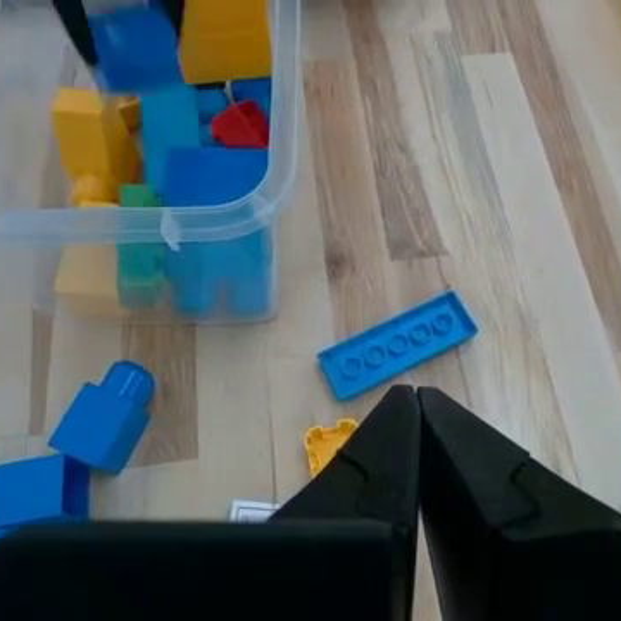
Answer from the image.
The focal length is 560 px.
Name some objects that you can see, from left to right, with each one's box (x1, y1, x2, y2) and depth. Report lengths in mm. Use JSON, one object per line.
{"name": "blue toy brick", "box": [50, 361, 154, 474], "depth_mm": 300}
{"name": "yellow toy brick", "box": [52, 88, 141, 185], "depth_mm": 345}
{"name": "yellow toy brick", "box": [71, 174, 119, 205], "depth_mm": 353}
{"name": "yellow toy brick", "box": [117, 95, 141, 133], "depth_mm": 380}
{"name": "green toy brick", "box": [117, 185, 166, 309], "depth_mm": 300}
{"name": "blue toy brick", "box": [140, 83, 200, 193], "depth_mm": 347}
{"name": "blue toy brick", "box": [164, 147, 269, 207], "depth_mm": 329}
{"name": "yellow toy brick", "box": [179, 0, 273, 85], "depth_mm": 370}
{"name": "blue toy brick", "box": [197, 88, 229, 124], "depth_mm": 386}
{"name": "red toy brick", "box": [210, 100, 269, 148], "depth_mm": 339}
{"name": "blue toy brick", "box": [229, 78, 273, 117], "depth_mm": 397}
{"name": "blue toy brick", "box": [317, 292, 478, 400], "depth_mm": 343}

